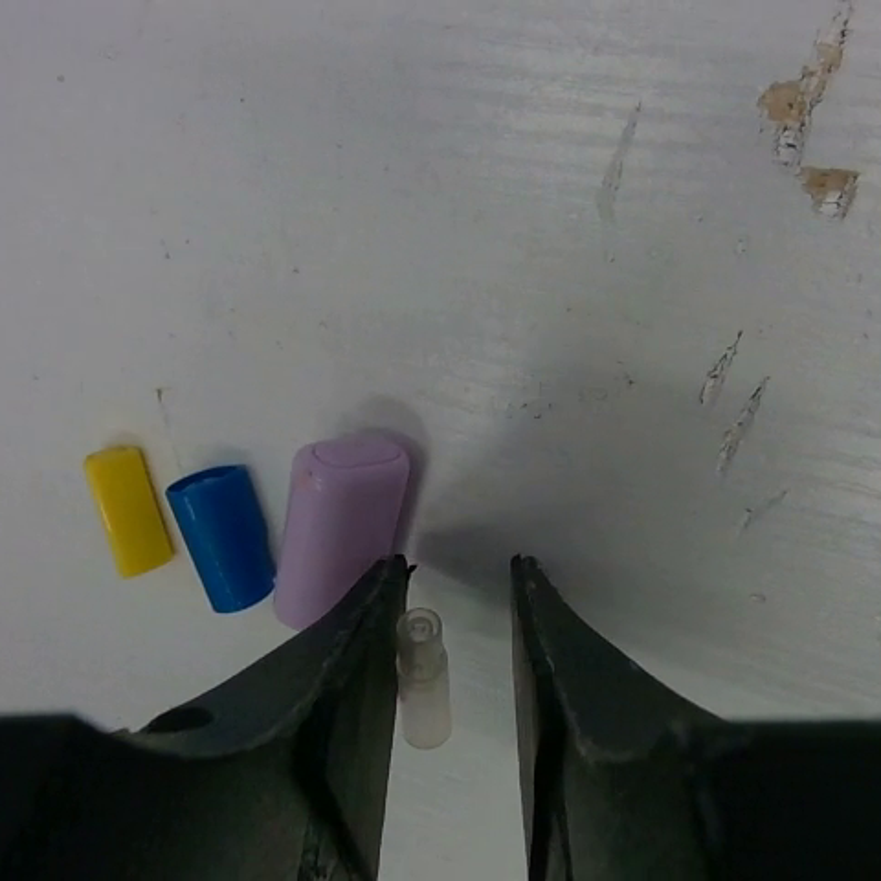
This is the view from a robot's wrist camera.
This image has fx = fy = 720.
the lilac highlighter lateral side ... left
